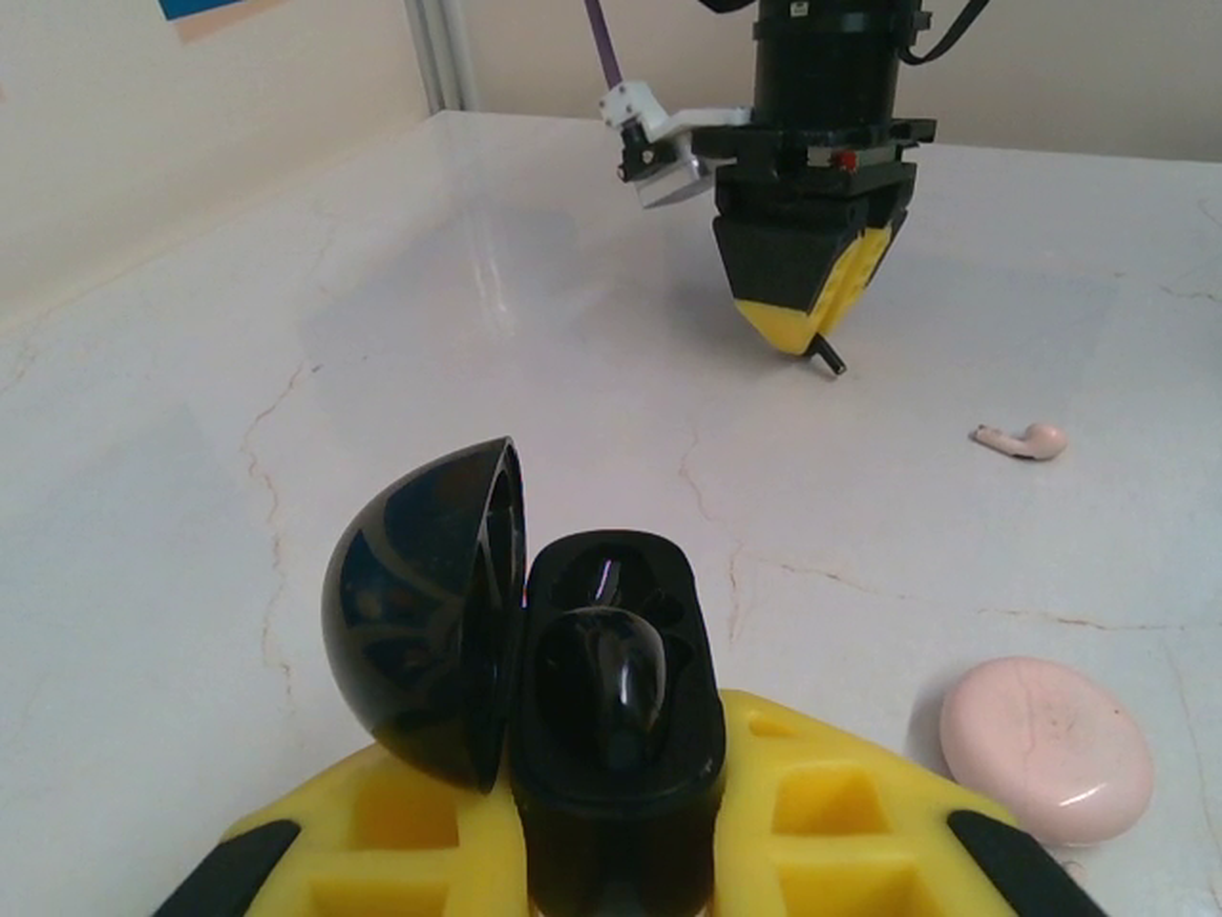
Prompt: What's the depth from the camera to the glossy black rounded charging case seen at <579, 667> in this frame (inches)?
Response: Maybe 2.7 inches.

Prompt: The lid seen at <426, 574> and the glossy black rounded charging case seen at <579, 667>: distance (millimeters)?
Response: I get 16 millimeters.

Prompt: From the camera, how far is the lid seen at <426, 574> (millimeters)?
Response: The depth is 66 millimeters.

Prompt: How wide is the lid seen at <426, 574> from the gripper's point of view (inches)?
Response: Somewhere near 0.8 inches.

